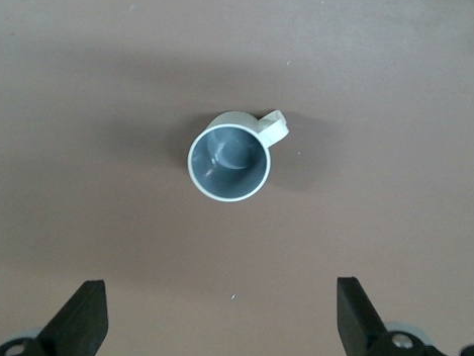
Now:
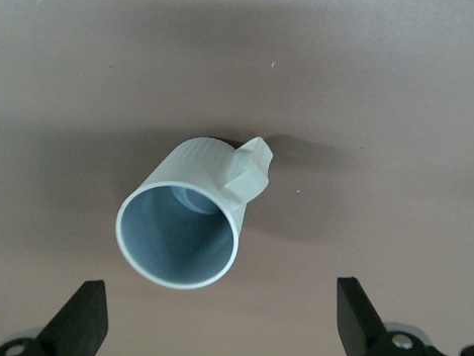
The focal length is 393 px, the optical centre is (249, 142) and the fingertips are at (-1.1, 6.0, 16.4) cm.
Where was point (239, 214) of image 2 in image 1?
[268, 152]
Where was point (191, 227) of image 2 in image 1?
[225, 172]
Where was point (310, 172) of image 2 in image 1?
[308, 139]
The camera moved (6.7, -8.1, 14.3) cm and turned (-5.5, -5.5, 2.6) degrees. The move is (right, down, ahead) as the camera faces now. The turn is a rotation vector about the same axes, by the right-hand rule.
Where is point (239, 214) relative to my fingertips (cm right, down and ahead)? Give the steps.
In image 1: (268, 152)
Lens distortion: small
Without the rotation = (268, 152) rotated by (5.5, 5.5, -2.6) degrees = (306, 112)
Shift in y = 112 - 214 = -102 px
Pixels from centre = 112 - 142 = -30 px
Depth = (focal length * move down - pixels from centre * move ahead) / shift = (393 * (-8.1) - (-30) * 14.3) / (-102) = (-3183.3 - (-429)) / (-102) = -2754.3 / (-102) = 27.0 cm
Right of the camera = (x - centre x) * depth / focal length = (239 - 249) * 27.0 / 393 = -0.7 cm
Down from the camera = (y - centre y) * depth / focal length = (214 - 142) * 27.0 / 393 = 4.9 cm
Offset = (right, down, depth) - fingertips = (-0.7, 4.9, 27.0) - (-1.1, 6.0, 16.4) = (0.4, -1.1, 10.6) cm
Is that point where the fingertips would close? no
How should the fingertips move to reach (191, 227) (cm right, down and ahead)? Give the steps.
In image 1: (225, 172)
Lens distortion: small
Without the rotation = (225, 172) rotated by (5.5, 5.5, -2.6) degrees = (263, 134)
Shift in y = 134 - 227 = -93 px
Pixels from centre = 134 - 142 = -8 px
Depth = (focal length * move down - pixels from centre * move ahead) / shift = (393 * (-8.1) - (-8) * 14.3) / (-93) = (-3183.3 - (-114.4)) / (-93) = -3068.9 / (-93) = 33.0 cm
Right of the camera = (x - centre x) * depth / focal length = (191 - 249) * 33.0 / 393 = -4.9 cm
Down from the camera = (y - centre y) * depth / focal length = (227 - 142) * 33.0 / 393 = 7.1 cm
Offset = (right, down, depth) - fingertips = (-4.9, 7.1, 33.0) - (-1.1, 6.0, 16.4) = (-3.8, 1.1, 16.6) cm
Is that point where the fingertips would close? no
